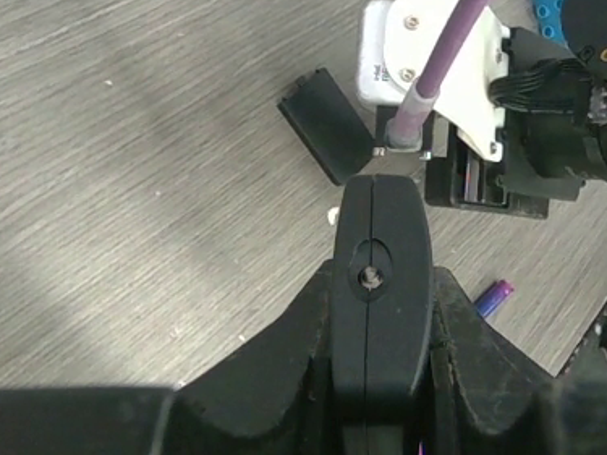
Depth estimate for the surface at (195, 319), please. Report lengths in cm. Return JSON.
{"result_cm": 32.9}
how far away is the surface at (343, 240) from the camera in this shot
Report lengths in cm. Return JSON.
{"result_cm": 9.6}
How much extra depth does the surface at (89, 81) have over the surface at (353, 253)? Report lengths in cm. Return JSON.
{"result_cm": 21.9}
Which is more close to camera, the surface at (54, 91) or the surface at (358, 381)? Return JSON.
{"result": "surface at (358, 381)"}
